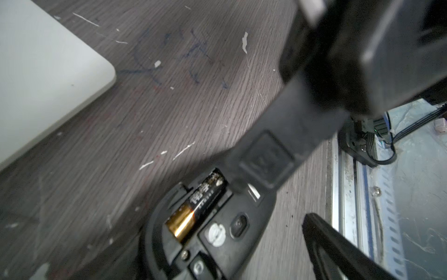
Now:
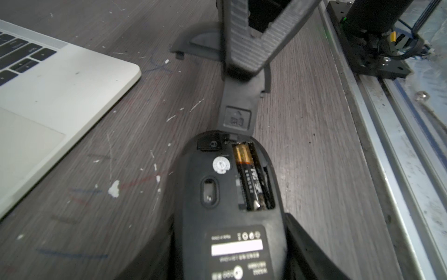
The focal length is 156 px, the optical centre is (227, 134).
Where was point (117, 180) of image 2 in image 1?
[46, 264]
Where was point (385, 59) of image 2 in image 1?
[365, 144]
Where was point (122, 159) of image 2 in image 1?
[59, 227]
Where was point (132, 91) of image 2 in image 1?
[96, 101]
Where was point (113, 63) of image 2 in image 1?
[72, 46]
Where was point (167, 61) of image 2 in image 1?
[157, 63]
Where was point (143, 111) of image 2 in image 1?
[108, 144]
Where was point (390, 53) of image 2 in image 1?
[371, 139]
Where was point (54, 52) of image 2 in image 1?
out of view
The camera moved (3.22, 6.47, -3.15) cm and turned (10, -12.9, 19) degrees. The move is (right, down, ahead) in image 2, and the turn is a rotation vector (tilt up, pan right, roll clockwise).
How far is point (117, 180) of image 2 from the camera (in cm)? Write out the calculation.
In image 1: (46, 264)
Lens distortion: small, but non-square pixels can throw off triangulation
Depth by eye ≈ 10.8 cm
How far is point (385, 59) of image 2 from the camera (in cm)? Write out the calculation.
In image 1: (365, 144)
Lens distortion: small
With the camera's turn undone = (365, 144) rotated by (-10, 12.9, -19) degrees = (443, 112)
Shift in x = 443 - 385 = 58 px
Pixels from centre = 443 - 227 = 216 px
Depth = (focal length * move right - pixels from centre * move ahead) / shift = (156 * 3.22 - 216 * (-3.15)) / 58 = (502.32 - (-680.4)) / 58 = 1182.72 / 58 = 20.4 cm
